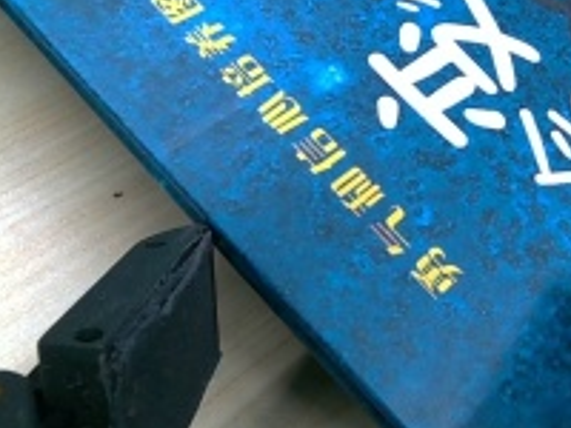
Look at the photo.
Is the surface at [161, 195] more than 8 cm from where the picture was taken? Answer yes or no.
yes
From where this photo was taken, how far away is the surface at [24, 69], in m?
0.157 m
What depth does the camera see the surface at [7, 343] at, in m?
0.125 m
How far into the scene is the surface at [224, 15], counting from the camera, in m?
0.108 m
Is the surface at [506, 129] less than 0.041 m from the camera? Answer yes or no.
no
